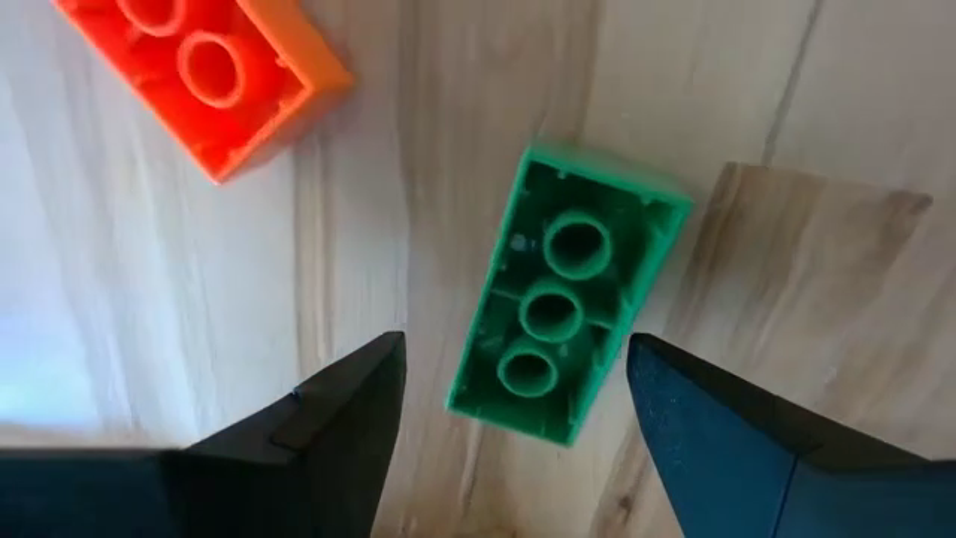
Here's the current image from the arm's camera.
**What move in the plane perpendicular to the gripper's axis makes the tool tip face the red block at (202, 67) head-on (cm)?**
left by 6.5cm / up by 6.1cm

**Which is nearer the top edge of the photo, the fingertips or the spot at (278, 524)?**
the fingertips

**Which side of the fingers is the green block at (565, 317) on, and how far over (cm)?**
right by 0.8cm

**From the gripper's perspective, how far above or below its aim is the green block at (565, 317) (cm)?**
up by 1.0cm

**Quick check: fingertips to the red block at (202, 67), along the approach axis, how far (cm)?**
0.5cm

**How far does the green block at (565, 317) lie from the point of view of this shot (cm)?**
10.6cm

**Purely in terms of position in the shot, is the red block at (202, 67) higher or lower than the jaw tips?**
higher

